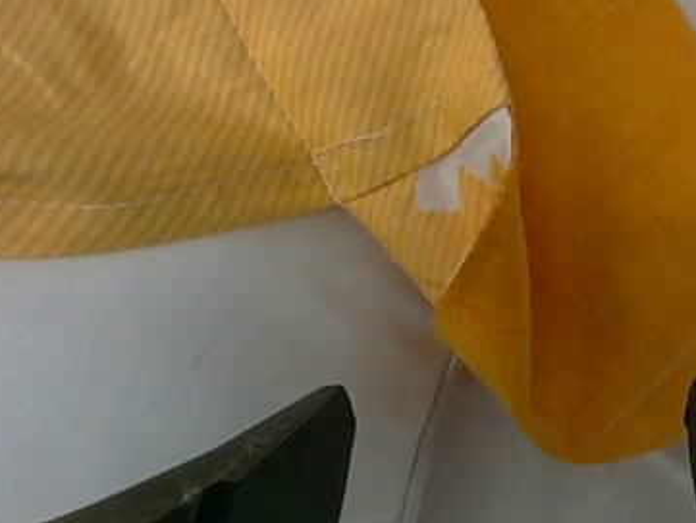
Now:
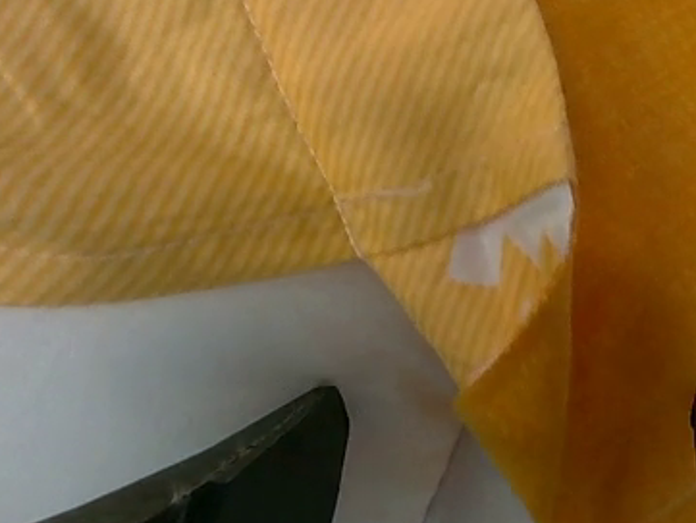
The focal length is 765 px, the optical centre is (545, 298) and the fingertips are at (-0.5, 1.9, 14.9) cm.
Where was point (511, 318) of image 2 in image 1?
[472, 231]
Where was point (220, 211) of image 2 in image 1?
[216, 164]
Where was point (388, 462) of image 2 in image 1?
[380, 392]
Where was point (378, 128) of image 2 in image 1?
[343, 86]
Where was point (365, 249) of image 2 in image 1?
[342, 195]
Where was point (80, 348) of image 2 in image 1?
[105, 294]
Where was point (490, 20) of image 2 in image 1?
out of view
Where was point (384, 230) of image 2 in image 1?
[357, 175]
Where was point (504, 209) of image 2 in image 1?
[456, 143]
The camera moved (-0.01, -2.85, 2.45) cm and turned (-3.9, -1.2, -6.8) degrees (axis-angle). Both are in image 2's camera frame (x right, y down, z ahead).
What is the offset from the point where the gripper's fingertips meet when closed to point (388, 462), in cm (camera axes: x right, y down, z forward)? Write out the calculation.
In image 1: (380, 392)
Lens distortion: small
Without the rotation = (380, 392) rotated by (3.9, 1.2, 6.8) degrees = (391, 320)
Parallax in y = 320 - 462 = -142 px
Pixels from centre = 320 - 298 = 22 px
Depth = (focal length × move down - pixels from centre × move ahead) / parallax = (765 × (-2.85) - 22 × 2.45) / (-142) = (-2180.25 - 53.9) / (-142) = -2234.15 / (-142) = 15.7 cm
Right of the camera = (x - centre x) × depth / focal length = (388 - 545) × 15.7 / 765 = -3.2 cm
Down from the camera = (y - centre y) × depth / focal length = (462 - 298) × 15.7 / 765 = 3.4 cm
Offset = (right, down, depth) - fingertips = (-3.2, 3.4, 15.7) - (-0.5, 1.9, 14.9) = (-2.7, 1.5, 0.8) cm
Between the fingers? maybe
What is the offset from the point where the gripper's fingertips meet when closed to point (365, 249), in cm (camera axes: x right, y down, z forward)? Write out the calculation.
In image 1: (342, 195)
Lens distortion: small
Without the rotation = (342, 195) rotated by (3.9, 1.2, 6.8) degrees = (373, 120)
Parallax in y = 120 - 249 = -129 px
Pixels from centre = 120 - 298 = -178 px
Depth = (focal length × move down - pixels from centre × move ahead) / parallax = (765 × (-2.85) - (-178) × 2.45) / (-129) = (-2180.25 - (-436.1)) / (-129) = -1744.15 / (-129) = 13.5 cm
Right of the camera = (x - centre x) × depth / focal length = (365 - 545) × 13.5 / 765 = -3.2 cm
Down from the camera = (y - centre y) × depth / focal length = (249 - 298) × 13.5 / 765 = -0.9 cm
Offset = (right, down, depth) - fingertips = (-3.2, -0.9, 13.5) - (-0.5, 1.9, 14.9) = (-2.7, -2.8, -1.4) cm
Between the fingers? no
